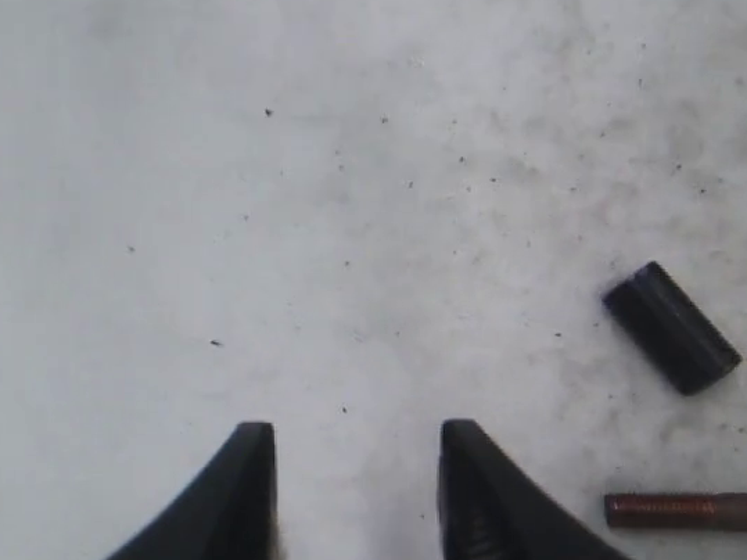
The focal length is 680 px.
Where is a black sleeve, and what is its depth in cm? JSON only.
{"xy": [672, 327], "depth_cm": 17.6}
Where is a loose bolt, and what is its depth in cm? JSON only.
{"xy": [703, 509], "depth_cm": 17.7}
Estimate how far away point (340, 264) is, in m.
0.208
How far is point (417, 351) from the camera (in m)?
0.200
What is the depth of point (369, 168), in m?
0.211
